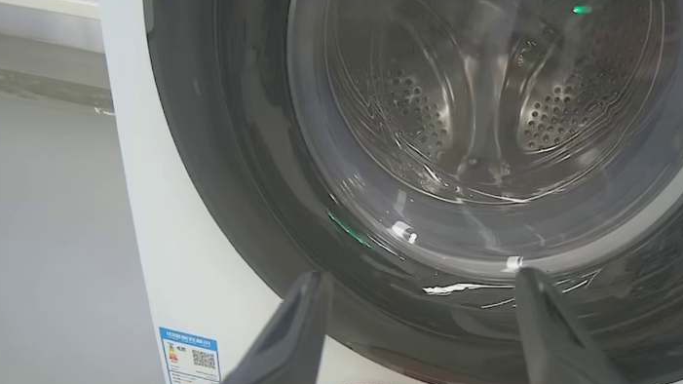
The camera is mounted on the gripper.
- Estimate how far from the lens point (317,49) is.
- About 14.9 inches from the camera.
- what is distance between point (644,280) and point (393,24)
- Around 11.0 inches, point to point.
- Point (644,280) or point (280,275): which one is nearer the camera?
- Point (644,280) is nearer the lens.
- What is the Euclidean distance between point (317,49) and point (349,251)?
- 6.5 inches
